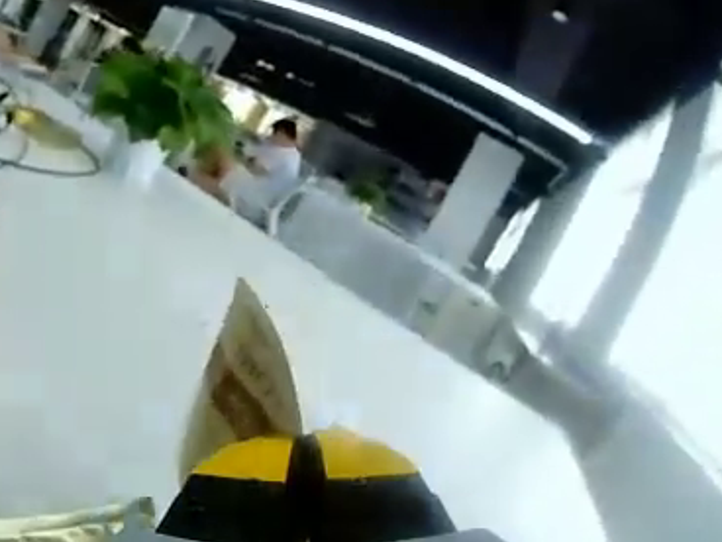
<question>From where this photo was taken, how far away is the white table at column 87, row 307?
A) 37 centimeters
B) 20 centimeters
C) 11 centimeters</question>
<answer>A) 37 centimeters</answer>
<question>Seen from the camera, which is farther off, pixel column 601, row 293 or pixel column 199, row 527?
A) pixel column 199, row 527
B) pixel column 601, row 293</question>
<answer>B) pixel column 601, row 293</answer>
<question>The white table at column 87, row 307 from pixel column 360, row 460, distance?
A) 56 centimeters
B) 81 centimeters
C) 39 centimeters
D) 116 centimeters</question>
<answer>C) 39 centimeters</answer>
